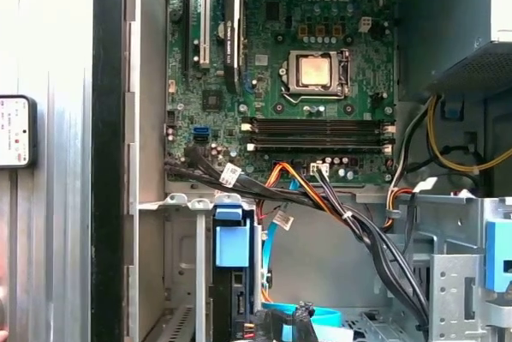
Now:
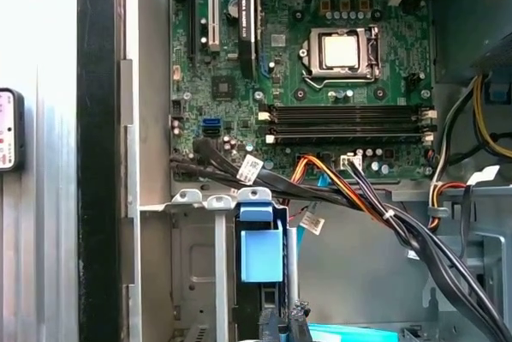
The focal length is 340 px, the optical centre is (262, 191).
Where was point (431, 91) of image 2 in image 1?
[394, 108]
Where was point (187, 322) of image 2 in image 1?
[176, 303]
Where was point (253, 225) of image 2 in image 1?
[227, 222]
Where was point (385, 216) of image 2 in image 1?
[344, 216]
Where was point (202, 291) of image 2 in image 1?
[189, 276]
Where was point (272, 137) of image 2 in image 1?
[252, 145]
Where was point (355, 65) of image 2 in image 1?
[327, 84]
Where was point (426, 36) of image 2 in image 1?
[391, 59]
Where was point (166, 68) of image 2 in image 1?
[163, 81]
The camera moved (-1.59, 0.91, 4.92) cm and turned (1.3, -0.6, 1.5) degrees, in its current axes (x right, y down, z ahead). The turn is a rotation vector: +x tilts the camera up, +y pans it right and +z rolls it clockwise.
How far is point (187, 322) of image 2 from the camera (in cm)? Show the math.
Same point in image 1: (176, 303)
Lens distortion: small
Without the rotation = (176, 303) rotated by (-1.3, 0.6, -1.5) degrees = (182, 314)
Disparity in y = 314 − 322 = -8 px, too small to triangulate
Estimated depth ≈ 31.9 cm
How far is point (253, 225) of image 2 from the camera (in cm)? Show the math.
Same point in image 1: (227, 222)
Lens distortion: small
Without the rotation = (227, 222) rotated by (-1.3, 0.6, -1.5) degrees = (231, 231)
Disparity in x = 231 − 253 = -22 px
Pixels from centre = 231 − 262 = -31 px
Depth = (focal length × move right − pixels from centre × move ahead) / disparity = (340 × (-1.59) − (-31) × 4.92) / (-22) = (-540.6 − (-152.52)) / (-22) = -388.08 / (-22) = 17.6 cm
